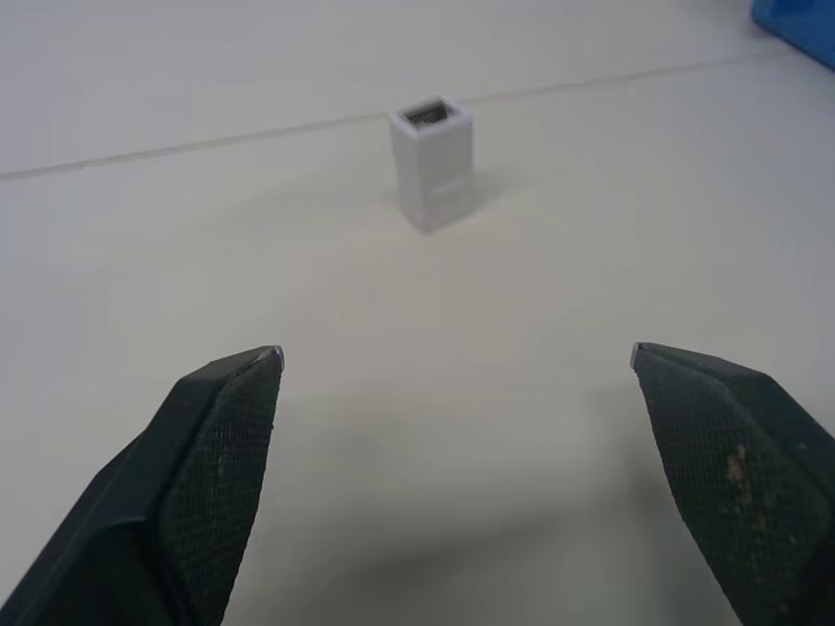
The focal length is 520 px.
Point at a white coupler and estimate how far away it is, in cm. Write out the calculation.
Position in the image: (432, 159)
Edge pixels: (428, 101), (444, 226)
Span in pixels = √((444 - 428)² + (226 - 101)²) = 126 px
True span ≈ 4.0 cm
Depth = focal length · true span / span in pixels = 520 · 4.0 / 126 = 16.5 cm
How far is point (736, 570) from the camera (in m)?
0.068
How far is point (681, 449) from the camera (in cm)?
8.3
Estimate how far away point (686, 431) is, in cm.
8.2
